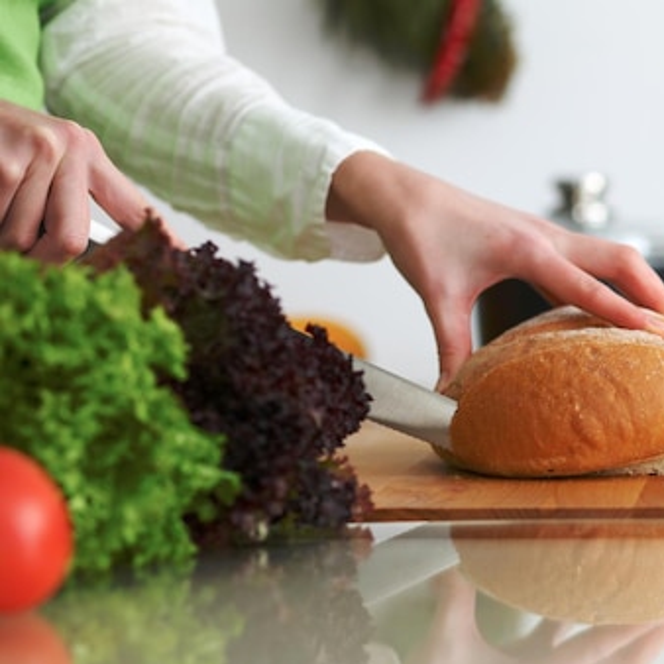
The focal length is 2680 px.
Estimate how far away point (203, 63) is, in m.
1.821
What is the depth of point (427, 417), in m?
1.512
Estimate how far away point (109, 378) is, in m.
1.118
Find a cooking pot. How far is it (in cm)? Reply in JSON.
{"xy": [594, 222], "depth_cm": 234.4}
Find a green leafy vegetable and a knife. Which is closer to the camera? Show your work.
Green leafy vegetable: pixel (252, 387), depth ≈ 119.2 cm
Knife: pixel (378, 382), depth ≈ 148.8 cm
Compare the depths: 119.2 < 148.8
Closer to the camera: green leafy vegetable
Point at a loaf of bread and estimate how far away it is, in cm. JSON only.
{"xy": [609, 403], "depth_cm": 147.5}
